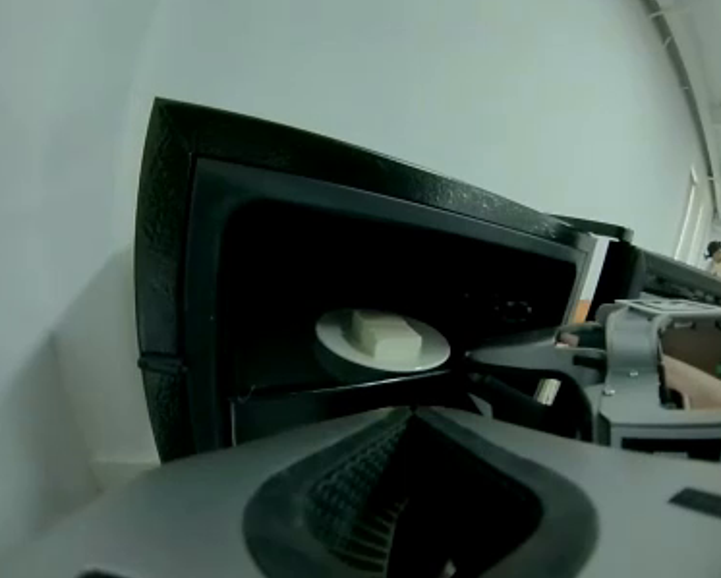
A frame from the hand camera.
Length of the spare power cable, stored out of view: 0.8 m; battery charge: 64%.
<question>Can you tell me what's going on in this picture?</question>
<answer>A wide-angle view shows a pale block on a white plate inside a dark, open box-like compartment, with gray and black gripper parts in front and to the right.</answer>
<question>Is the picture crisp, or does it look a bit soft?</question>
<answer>It looks a bit soft, with fine details slightly blurred.</answer>
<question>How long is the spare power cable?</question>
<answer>The spare power cable is 0.8 m long.</answer>
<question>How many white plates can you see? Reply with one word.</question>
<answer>One</answer>
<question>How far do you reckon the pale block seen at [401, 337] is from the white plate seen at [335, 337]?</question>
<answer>6.8 cm.</answer>
